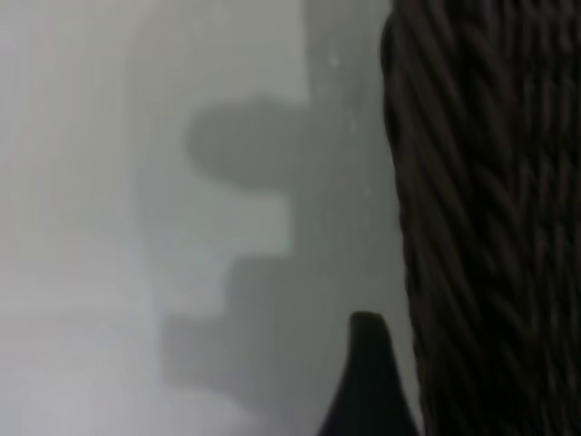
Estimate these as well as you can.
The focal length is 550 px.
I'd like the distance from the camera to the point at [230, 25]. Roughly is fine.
Approximately 21 cm.
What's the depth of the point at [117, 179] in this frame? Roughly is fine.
Approximately 22 cm.
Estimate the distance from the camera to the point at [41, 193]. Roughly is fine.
Approximately 22 cm.
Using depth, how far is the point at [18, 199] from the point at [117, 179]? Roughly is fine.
Approximately 4 cm.
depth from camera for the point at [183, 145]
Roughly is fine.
Approximately 22 cm.
